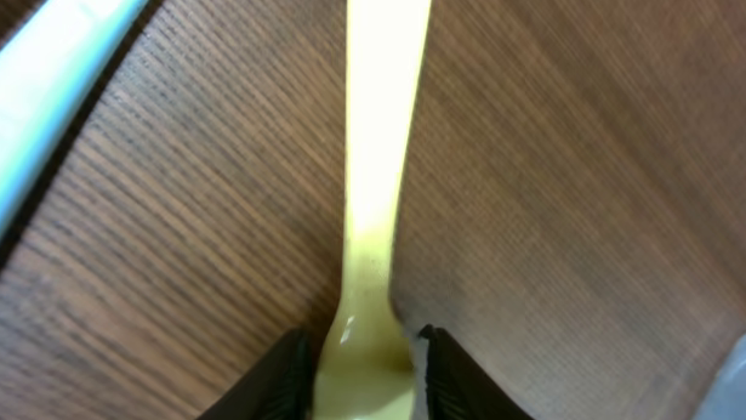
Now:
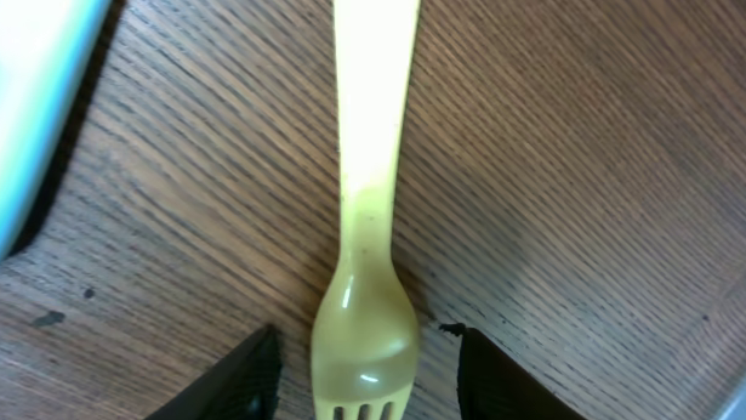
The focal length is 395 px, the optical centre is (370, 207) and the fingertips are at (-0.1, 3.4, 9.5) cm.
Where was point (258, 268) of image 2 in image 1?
[190, 392]
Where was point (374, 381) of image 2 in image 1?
out of view
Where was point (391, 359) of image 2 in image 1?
out of view
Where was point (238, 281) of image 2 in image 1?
[167, 406]
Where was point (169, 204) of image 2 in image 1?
[99, 327]
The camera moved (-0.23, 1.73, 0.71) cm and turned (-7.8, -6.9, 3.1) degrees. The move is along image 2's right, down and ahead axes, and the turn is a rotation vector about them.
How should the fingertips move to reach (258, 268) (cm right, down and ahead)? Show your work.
Match in image 1: (190, 392)
Lens distortion: small
With the camera's turn undone = (190, 392) rotated by (7.8, 6.9, -3.1) degrees = (260, 331)
Disparity in y = 331 − 268 = 63 px
Pixels from centre = 331 − 207 = 124 px
Depth = (focal length × move down − pixels from centre × move ahead) ÷ disparity = (395 × 1.73 − 124 × 0.71) ÷ 63 = (683.35 − 88.04) ÷ 63 = 595.31 ÷ 63 = 9.4 cm
Right of the camera = (x − centre x) × depth ÷ focal length = (258 − 370) × 9.4 ÷ 395 = -2.7 cm
Down from the camera = (y − centre y) × depth ÷ focal length = (268 − 207) × 9.4 ÷ 395 = 1.5 cm
Offset = (right, down, depth) − fingertips = (-2.7, 1.5, 9.4) − (-0.1, 3.4, 9.5) = (-2.6, -1.9, -0.1) cm
Between the fingers? maybe
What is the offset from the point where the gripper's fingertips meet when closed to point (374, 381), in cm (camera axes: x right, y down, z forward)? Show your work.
Match in image 1: out of view, so can't triangulate
Depth by eye ≈ 9.7 cm
Right of the camera = (x − centre x) × depth ÷ focal length = (374 − 370) × 9.7 ÷ 395 = 0.1 cm
Down from the camera = (y − centre y) × depth ÷ focal length = (381 − 207) × 9.7 ÷ 395 = 4.3 cm
Offset = (right, down, depth) − fingertips = (0.1, 4.3, 9.7) − (-0.1, 3.4, 9.5) = (0.2, 0.9, 0.2) cm
Between the fingers? yes
